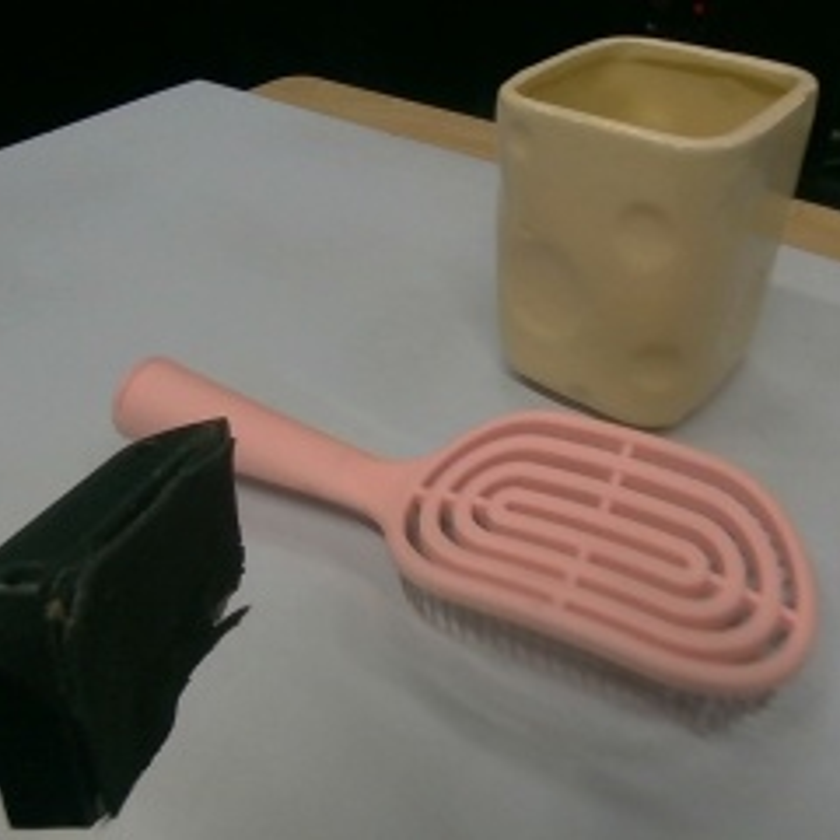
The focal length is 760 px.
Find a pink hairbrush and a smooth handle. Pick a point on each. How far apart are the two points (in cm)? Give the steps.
Pink hairbrush: pixel (579, 533), depth ~ 20.2 cm
Smooth handle: pixel (288, 456), depth ~ 23.8 cm
Gap across the image ~ 8.8 cm
Depth gap = 23.8 - 20.2 = 3.6 cm
Straight-line distance = sqrt(gap across the image**2 + depth gap**2) = sqrt(8.8**2 + 3.6**2) = 9.5 cm
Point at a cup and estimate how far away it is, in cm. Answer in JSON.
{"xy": [600, 309], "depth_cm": 24.6}
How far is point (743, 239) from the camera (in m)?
0.233
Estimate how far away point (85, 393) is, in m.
0.302
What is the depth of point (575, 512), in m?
0.208
